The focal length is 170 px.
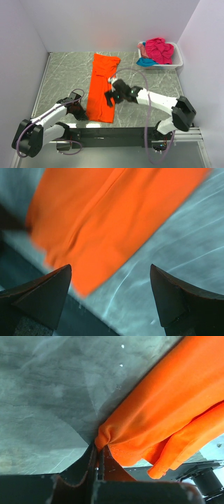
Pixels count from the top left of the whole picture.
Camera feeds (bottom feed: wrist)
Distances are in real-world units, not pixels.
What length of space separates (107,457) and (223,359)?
93 mm

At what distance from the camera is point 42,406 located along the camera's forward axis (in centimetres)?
9.2

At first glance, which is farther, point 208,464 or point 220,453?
point 208,464

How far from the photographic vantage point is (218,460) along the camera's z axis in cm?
51.5

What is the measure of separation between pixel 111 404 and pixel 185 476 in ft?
1.506

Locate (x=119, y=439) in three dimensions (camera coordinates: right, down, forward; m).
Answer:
(0.006, 0.016, 0.140)

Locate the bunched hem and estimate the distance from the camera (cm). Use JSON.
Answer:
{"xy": [111, 437], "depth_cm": 13.2}

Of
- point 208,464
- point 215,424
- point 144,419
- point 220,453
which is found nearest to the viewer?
point 144,419

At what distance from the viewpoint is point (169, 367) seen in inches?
3.78

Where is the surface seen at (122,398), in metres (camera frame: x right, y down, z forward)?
(0.007, -0.013, 0.112)

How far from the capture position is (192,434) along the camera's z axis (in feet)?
0.552

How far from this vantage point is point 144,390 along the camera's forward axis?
10.4 centimetres

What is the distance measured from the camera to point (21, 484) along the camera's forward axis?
32mm

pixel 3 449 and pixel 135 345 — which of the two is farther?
pixel 3 449

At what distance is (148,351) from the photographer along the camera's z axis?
8.7 centimetres

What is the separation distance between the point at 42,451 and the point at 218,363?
135 millimetres

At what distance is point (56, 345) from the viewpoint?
0.223 ft

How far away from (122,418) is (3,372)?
0.074 metres
